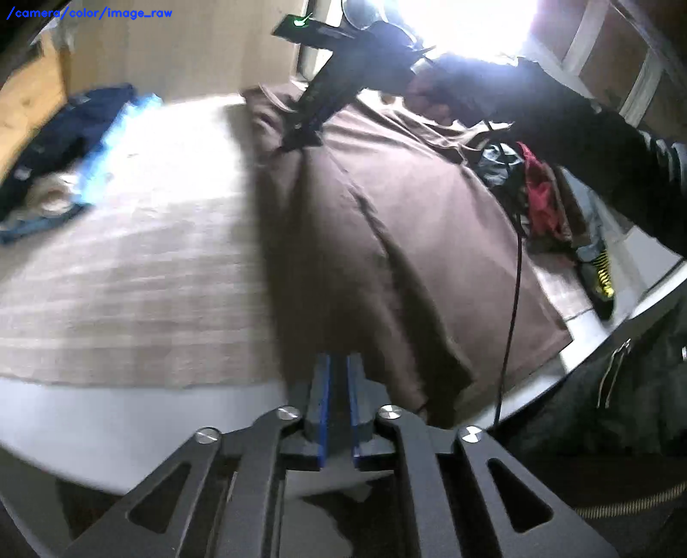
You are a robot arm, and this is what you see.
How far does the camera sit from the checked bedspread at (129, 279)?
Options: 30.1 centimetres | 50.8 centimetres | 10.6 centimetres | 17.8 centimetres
17.8 centimetres
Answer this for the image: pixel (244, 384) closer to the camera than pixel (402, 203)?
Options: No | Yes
Yes
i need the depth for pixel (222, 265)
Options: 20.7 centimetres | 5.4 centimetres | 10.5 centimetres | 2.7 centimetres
20.7 centimetres
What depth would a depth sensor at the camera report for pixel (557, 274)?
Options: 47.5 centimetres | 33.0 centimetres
33.0 centimetres
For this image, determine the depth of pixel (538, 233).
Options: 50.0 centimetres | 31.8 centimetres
31.8 centimetres
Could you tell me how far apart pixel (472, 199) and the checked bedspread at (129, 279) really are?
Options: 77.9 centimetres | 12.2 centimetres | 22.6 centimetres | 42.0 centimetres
42.0 centimetres
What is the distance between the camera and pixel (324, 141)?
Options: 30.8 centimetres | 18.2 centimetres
30.8 centimetres
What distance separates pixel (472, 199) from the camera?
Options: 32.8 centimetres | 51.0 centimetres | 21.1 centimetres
32.8 centimetres
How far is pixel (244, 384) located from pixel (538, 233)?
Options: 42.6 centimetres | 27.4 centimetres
42.6 centimetres
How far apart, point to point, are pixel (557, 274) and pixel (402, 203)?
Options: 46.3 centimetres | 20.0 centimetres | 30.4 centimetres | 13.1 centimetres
30.4 centimetres
